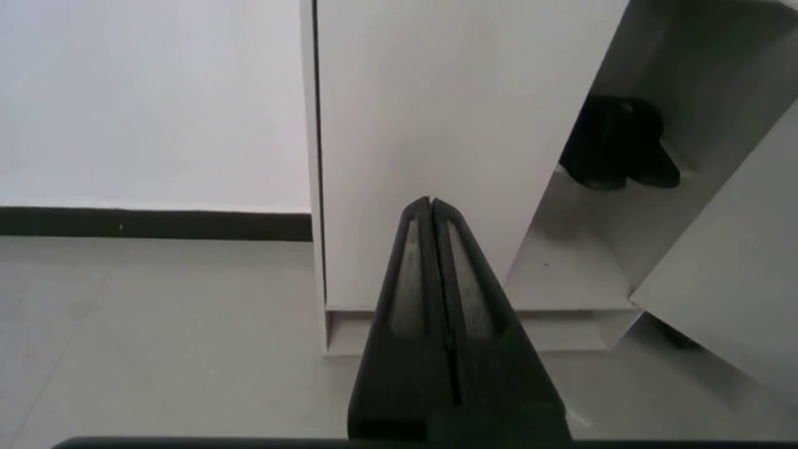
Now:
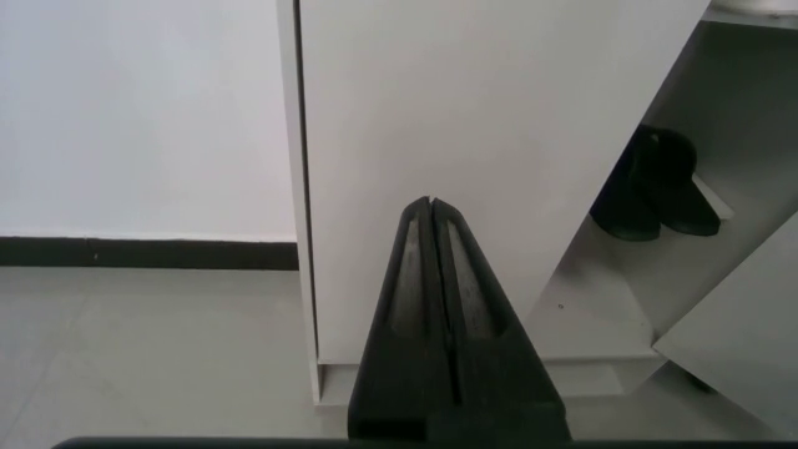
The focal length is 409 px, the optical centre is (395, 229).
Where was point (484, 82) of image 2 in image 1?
[467, 39]
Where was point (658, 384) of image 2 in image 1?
[638, 338]
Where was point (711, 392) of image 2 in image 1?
[687, 347]
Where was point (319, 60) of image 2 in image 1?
[337, 18]
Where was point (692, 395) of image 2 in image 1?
[669, 350]
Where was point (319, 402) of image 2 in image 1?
[327, 351]
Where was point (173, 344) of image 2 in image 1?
[194, 304]
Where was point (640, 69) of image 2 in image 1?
[592, 28]
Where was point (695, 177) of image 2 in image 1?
[662, 140]
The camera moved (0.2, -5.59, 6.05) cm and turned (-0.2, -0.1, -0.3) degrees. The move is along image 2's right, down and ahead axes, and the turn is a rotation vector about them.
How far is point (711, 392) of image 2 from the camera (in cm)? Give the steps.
Match in image 1: (687, 347)
Lens distortion: small
Corrected for the turn = (687, 347) rotated by (0.2, 0.1, 0.3) degrees = (687, 347)
Shift in y = 347 − 392 = -45 px
Pixels from centre = 347 − 229 = 118 px
Depth = (focal length × move down − pixels from centre × move ahead) ÷ shift = (409 × (-5.59) − 118 × 6.05) ÷ (-45) = (-2286.31 − 713.9) ÷ (-45) = -3000.21 ÷ (-45) = 66.7 cm
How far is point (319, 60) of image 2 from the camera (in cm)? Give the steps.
Match in image 1: (337, 18)
Lens distortion: small
Corrected for the turn = (337, 18) rotated by (0.2, 0.1, 0.3) degrees = (339, 16)
Shift in y = 16 − 60 = -44 px
Pixels from centre = 16 − 229 = -213 px
Depth = (focal length × move down − pixels from centre × move ahead) ÷ shift = (409 × (-5.59) − (-213) × 6.05) ÷ (-44) = (-2286.31 − (-1288.65)) ÷ (-44) = -997.66 ÷ (-44) = 22.7 cm
